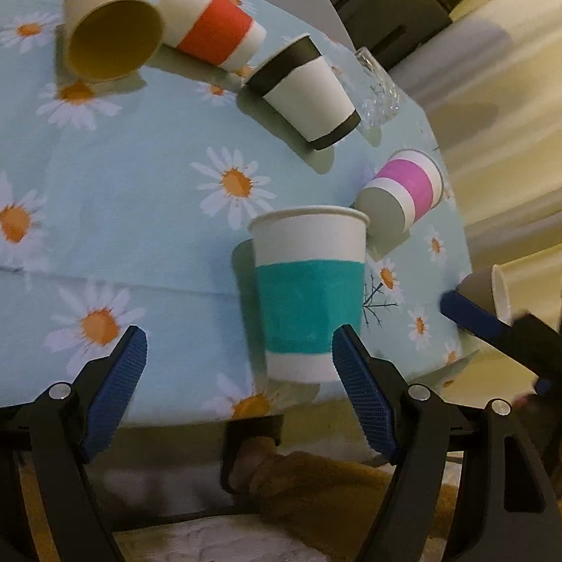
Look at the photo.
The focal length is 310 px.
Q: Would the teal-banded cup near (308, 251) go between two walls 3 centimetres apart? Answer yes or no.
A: no
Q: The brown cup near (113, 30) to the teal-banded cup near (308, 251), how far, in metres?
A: 0.200 metres
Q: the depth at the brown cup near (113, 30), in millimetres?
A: 163 millimetres
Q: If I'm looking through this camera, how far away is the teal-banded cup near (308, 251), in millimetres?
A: 151 millimetres
